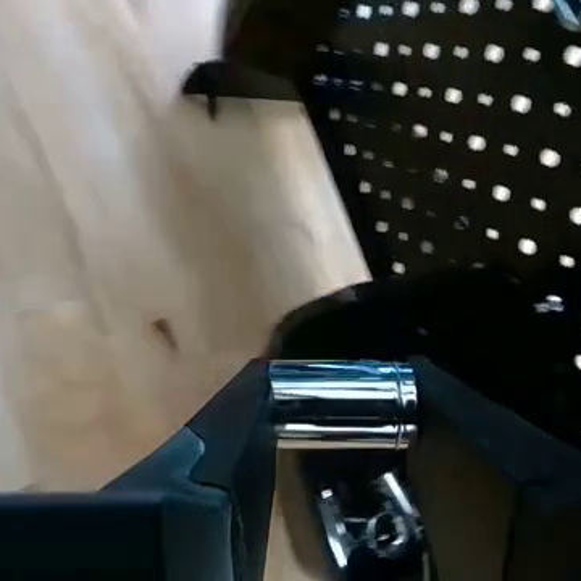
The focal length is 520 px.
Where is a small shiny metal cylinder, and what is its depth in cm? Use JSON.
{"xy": [344, 402], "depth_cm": 9.2}
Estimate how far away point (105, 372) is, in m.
0.225
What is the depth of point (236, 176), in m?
0.301
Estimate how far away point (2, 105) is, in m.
0.249
